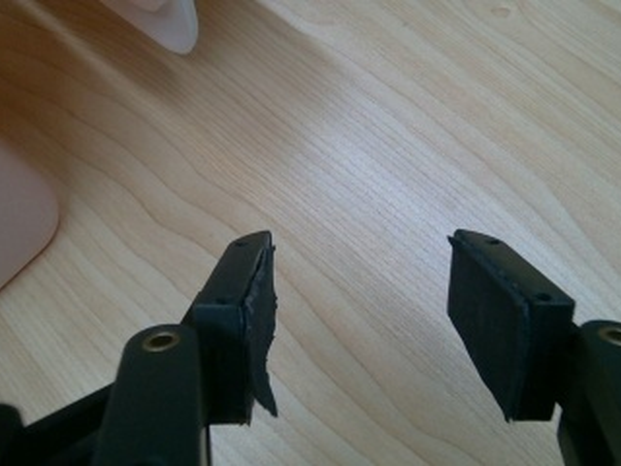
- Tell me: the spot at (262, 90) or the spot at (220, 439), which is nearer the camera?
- The spot at (220, 439), I think.
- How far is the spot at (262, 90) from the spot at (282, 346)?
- That's roughly 4.5 inches.
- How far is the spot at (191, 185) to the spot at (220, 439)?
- About 4.0 inches.
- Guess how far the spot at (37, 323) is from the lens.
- Maybe 6.7 inches.
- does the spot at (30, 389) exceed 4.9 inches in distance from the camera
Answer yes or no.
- Yes
